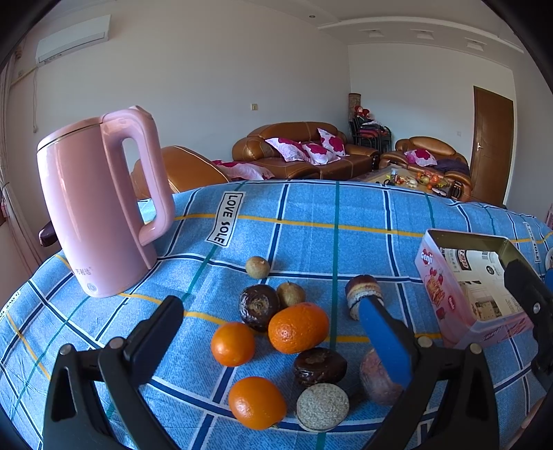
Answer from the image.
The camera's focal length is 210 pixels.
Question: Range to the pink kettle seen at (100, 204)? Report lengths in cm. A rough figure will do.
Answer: 18

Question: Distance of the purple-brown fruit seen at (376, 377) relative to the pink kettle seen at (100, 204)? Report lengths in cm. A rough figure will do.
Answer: 30

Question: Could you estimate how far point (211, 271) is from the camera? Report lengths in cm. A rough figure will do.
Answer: 24

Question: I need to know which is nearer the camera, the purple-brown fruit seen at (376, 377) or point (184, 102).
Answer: purple-brown fruit seen at (376, 377)

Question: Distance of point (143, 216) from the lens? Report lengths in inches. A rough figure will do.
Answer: 14

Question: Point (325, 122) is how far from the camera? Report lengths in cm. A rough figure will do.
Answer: 321

